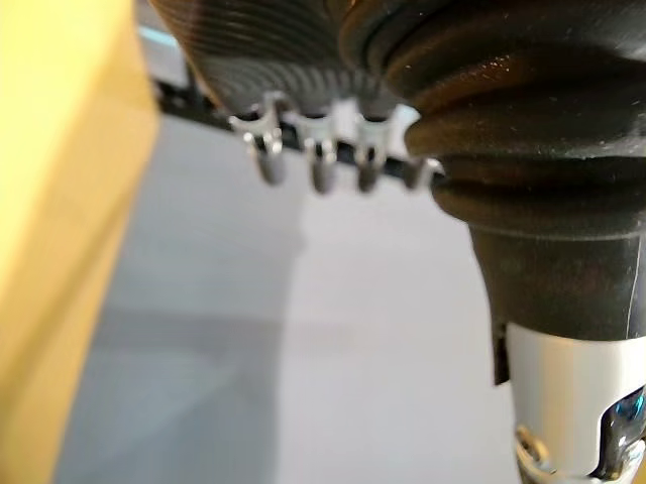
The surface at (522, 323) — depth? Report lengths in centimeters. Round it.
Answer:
12 centimeters
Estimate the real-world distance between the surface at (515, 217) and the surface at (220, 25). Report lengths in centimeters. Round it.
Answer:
9 centimeters
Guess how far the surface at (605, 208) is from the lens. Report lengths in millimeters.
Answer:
65 millimeters
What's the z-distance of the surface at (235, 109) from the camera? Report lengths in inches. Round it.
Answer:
5 inches
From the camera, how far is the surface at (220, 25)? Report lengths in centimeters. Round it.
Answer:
8 centimeters
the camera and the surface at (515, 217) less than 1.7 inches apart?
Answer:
no
